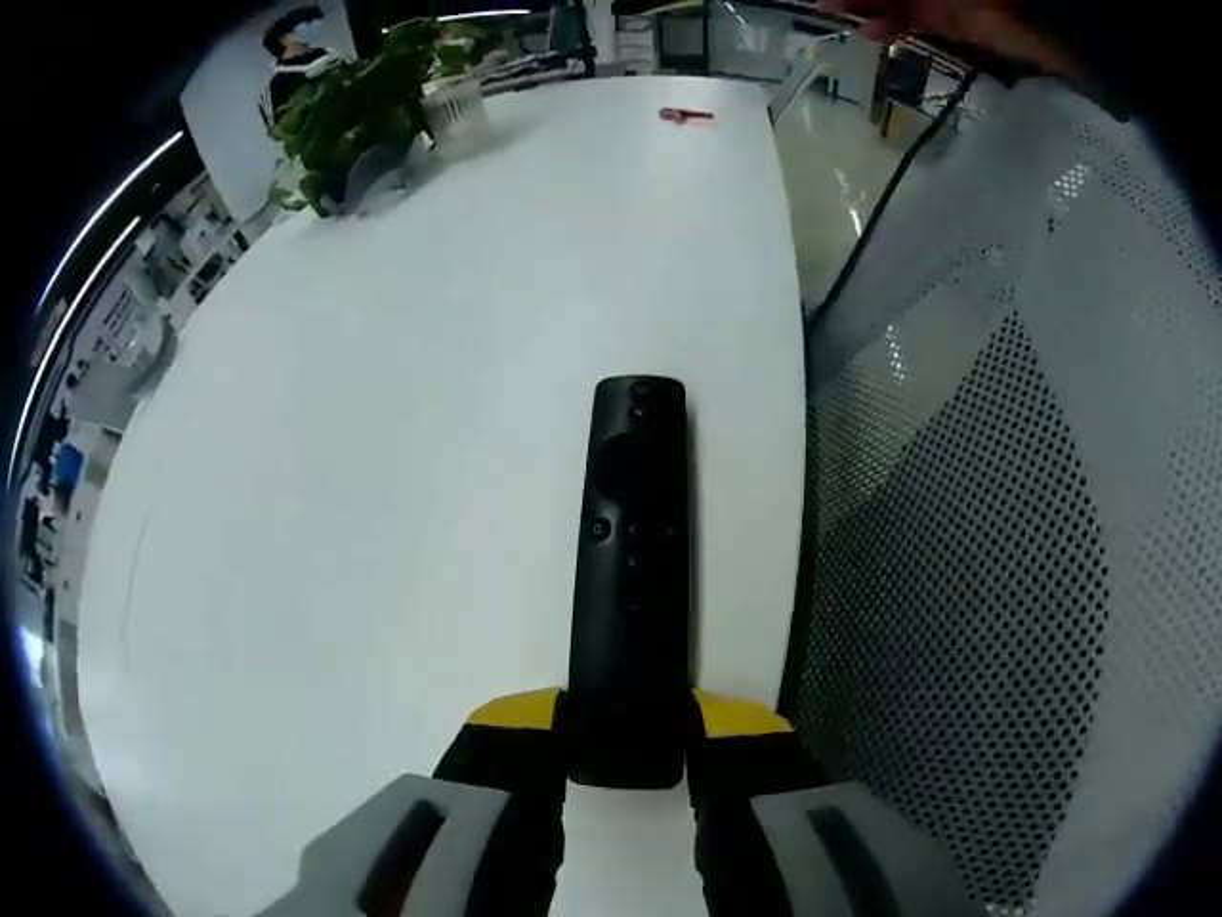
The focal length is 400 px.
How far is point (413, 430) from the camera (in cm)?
17.6
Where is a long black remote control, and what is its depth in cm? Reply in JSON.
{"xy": [625, 707], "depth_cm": 10.3}
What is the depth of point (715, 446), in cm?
16.2
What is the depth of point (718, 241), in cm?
22.9
